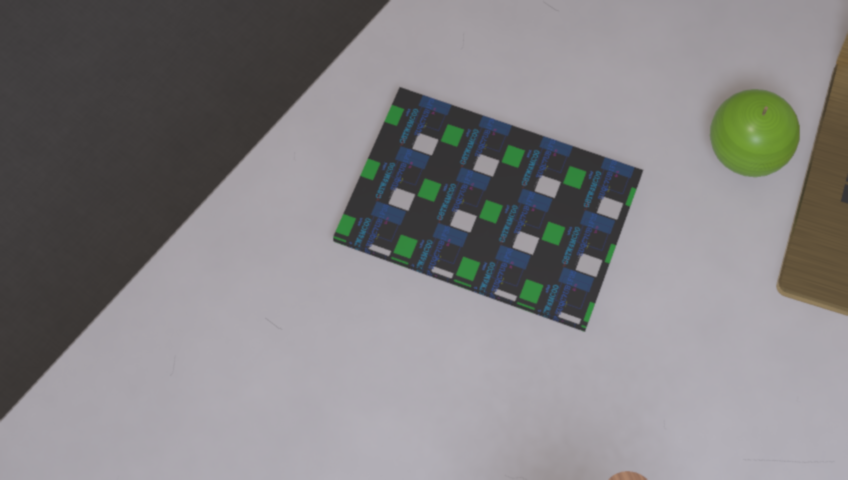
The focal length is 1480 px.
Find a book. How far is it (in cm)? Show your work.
Pixel: (490, 208)
Endpoints: (366, 162), (613, 250)
Size in pixels = sqrt((613 - 366)**2 + (250 - 162)**2) = 262 px
Real size ~ 21.3 cm
Distance from the camera = focal length * real size / size in pixels = 1480 * 21.3 / 262 = 120.3 cm
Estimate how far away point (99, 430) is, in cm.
112.8
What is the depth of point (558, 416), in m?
1.134
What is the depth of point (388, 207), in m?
1.190
